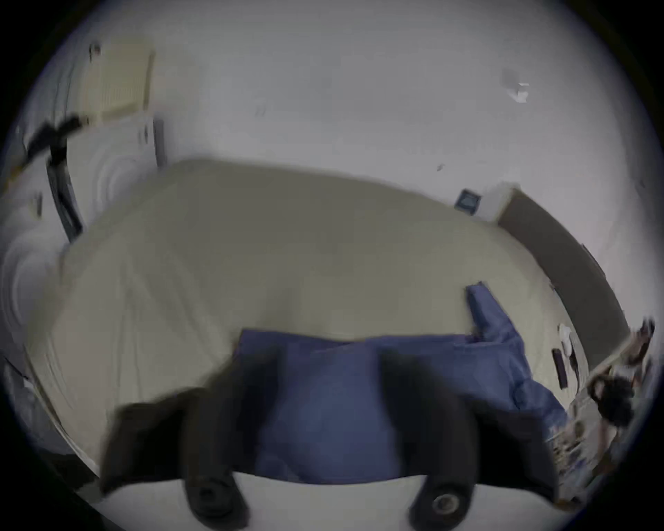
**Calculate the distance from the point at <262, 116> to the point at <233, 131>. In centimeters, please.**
16.7 centimetres

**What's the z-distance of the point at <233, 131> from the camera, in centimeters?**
74.6 centimetres

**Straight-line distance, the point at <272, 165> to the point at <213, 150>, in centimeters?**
37.1 centimetres

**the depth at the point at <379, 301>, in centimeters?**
33.3 centimetres

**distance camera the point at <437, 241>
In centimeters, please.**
56.7 centimetres

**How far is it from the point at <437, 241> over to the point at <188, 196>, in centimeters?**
78.4 centimetres

